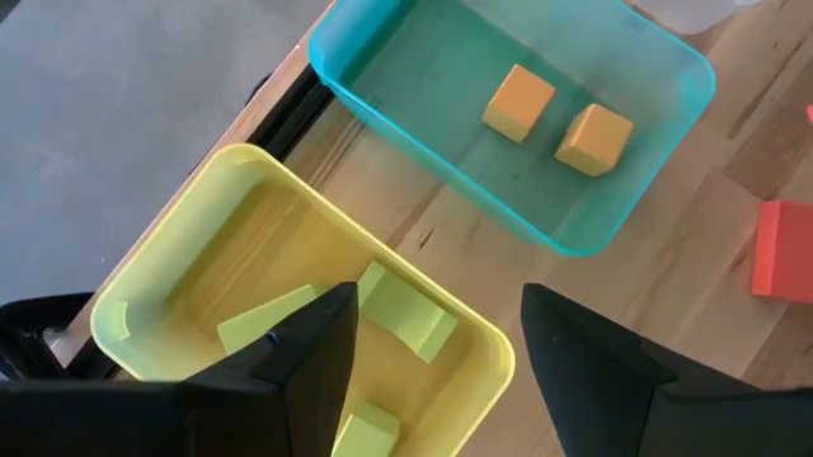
Query: Which direction on screen, down or up, brings the red block at (783, 259) to the small orange block at (517, 103)?
Result: up
Query: Is the yellow bin at (252, 239) to the right of the teal bin at (413, 57) or to the left of it, in the image?
Result: left
Query: In the camera image, is the yellow bin at (252, 239) up or down from the teal bin at (413, 57)?
Result: down
